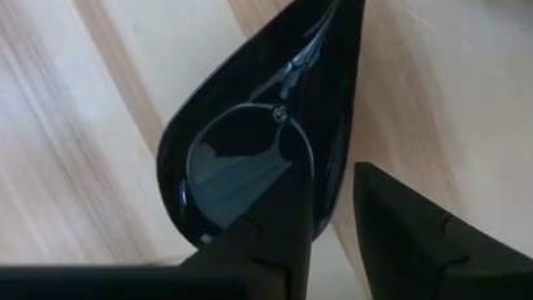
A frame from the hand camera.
### Is the teardrop-shaped plate near [261, 123] to the gripper's left or to its right?
left

